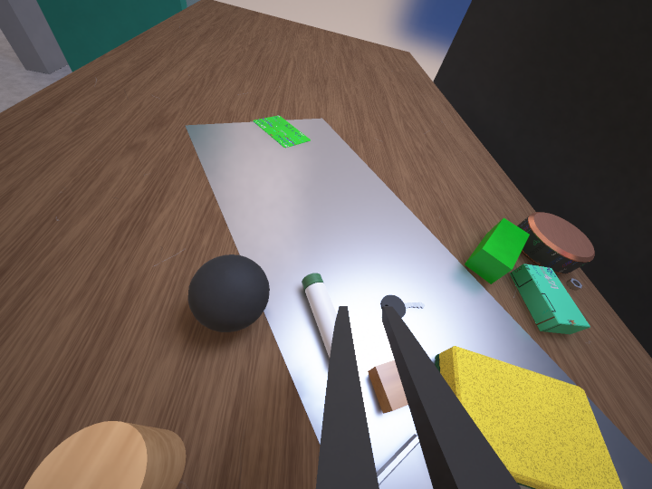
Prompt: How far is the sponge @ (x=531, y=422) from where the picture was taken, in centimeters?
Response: about 17.4 cm

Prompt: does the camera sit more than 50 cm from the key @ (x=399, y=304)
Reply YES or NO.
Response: NO

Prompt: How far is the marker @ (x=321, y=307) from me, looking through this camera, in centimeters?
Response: about 20.7 cm

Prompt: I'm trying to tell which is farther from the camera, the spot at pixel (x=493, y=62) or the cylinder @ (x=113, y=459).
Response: the spot at pixel (x=493, y=62)

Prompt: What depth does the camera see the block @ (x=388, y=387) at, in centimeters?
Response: about 18.0 cm

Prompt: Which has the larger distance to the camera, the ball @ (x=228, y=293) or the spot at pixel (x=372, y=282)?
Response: the spot at pixel (x=372, y=282)

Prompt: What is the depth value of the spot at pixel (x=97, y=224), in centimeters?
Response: about 23.3 cm

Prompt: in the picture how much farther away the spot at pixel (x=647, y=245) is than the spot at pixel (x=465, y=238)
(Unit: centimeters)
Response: about 5.6 cm

